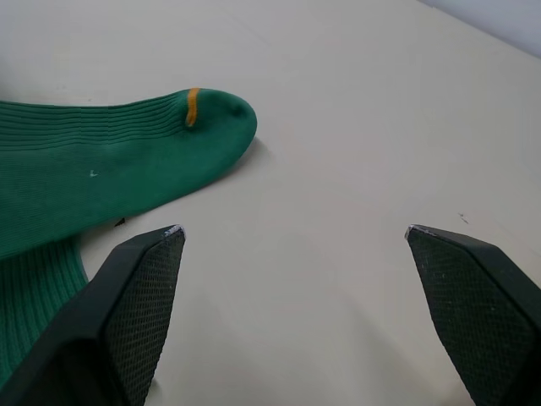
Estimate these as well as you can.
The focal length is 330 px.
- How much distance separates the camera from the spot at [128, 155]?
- 19.6 cm
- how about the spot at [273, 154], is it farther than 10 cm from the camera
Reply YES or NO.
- YES
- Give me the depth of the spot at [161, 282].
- 8.1 cm
